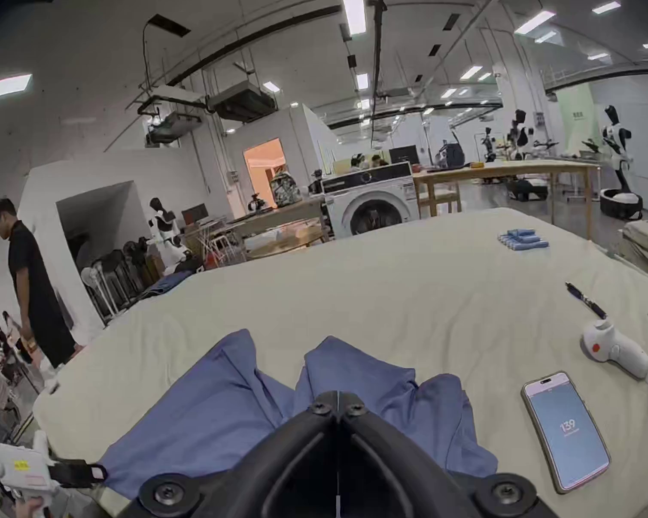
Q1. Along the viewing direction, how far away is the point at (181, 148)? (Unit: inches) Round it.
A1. 219

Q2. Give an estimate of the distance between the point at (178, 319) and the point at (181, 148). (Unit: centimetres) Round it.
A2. 673

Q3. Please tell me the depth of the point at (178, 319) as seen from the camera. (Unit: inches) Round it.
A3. 29

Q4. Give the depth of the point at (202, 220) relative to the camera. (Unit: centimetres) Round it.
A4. 558

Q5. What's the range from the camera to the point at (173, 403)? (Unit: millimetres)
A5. 363

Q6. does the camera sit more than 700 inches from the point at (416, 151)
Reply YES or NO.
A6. NO

